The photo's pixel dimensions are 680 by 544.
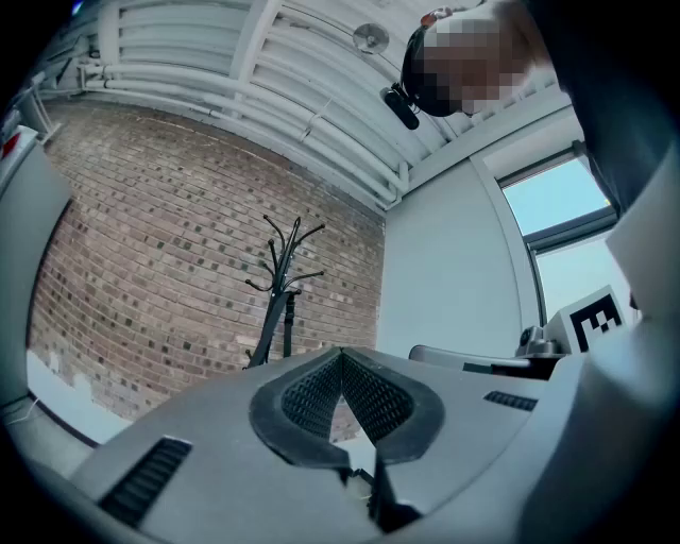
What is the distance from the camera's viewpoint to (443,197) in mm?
1252

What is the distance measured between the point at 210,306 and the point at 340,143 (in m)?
1.401

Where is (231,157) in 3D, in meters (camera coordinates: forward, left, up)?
(0.934, 0.829, 0.864)

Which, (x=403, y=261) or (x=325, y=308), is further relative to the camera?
(x=403, y=261)

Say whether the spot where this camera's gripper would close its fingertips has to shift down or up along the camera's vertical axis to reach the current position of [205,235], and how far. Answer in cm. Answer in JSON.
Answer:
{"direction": "up", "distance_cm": 26.4}

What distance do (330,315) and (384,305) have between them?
0.539 m

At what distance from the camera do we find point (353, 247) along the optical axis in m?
1.404

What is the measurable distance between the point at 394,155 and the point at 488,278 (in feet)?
4.671

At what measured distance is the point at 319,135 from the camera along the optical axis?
3.487 feet

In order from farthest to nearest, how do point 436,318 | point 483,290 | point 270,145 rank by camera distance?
point 270,145
point 436,318
point 483,290

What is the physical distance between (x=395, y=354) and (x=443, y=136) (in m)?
2.070

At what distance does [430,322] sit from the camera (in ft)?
3.387

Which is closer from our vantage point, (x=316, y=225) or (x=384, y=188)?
(x=316, y=225)

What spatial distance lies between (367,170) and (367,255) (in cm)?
79.4

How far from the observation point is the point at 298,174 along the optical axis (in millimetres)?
1247

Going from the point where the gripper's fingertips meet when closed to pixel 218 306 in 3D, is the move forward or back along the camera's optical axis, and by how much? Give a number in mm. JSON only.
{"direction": "forward", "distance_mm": 642}

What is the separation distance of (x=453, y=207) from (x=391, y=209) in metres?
0.734

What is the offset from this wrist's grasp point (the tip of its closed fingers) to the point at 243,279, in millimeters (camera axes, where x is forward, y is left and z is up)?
(753, 574, -1)

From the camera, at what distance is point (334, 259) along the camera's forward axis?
1.259 metres

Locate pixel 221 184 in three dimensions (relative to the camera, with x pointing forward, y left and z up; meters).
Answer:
(0.873, 0.809, 0.593)

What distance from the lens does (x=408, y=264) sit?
53.31 inches

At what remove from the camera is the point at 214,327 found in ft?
2.341

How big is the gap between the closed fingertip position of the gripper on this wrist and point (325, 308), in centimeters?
104.0

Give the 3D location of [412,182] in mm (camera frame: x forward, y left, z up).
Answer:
(1416, -733, 894)

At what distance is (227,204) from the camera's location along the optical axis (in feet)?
2.895

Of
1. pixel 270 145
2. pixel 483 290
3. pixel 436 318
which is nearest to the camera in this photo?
pixel 483 290
